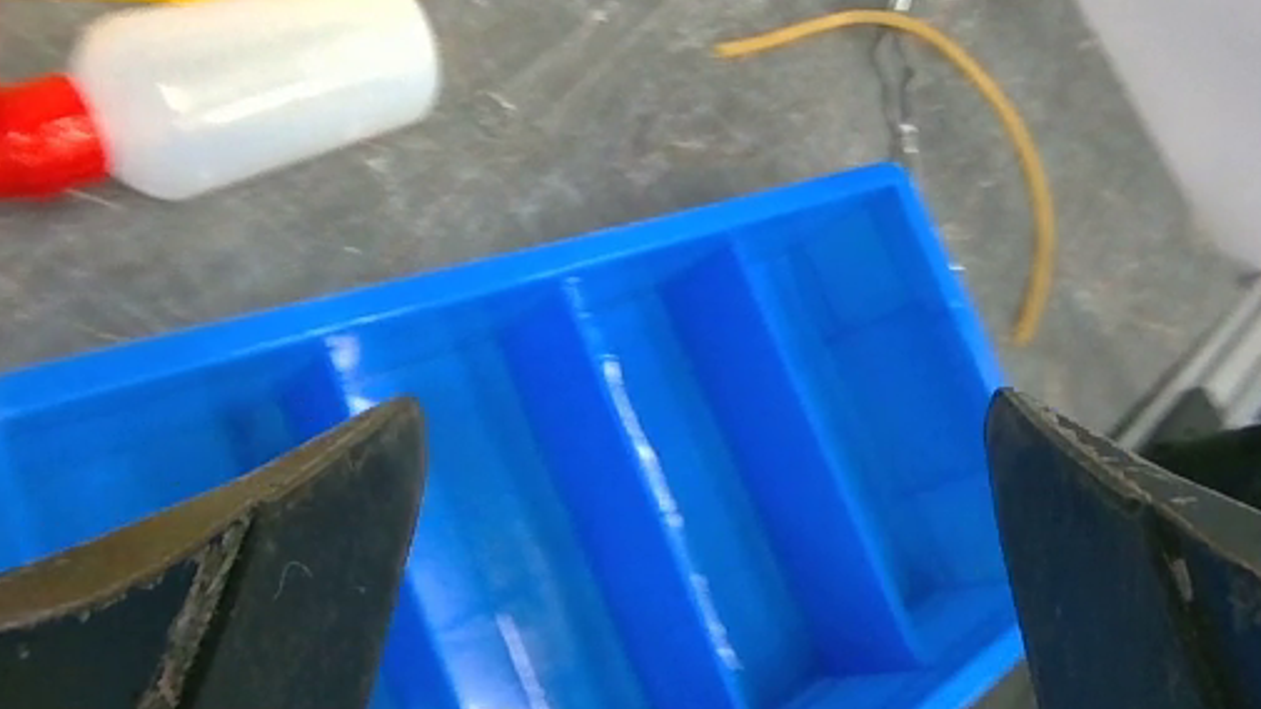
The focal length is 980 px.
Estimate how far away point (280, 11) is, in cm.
31.8
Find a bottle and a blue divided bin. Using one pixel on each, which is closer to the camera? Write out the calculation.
Bottle: pixel (196, 98), depth ≈ 29.6 cm
Blue divided bin: pixel (675, 630), depth ≈ 33.1 cm
Compare the depths: 29.6 < 33.1
Answer: bottle
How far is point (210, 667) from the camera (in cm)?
8.6
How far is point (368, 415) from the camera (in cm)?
12.9
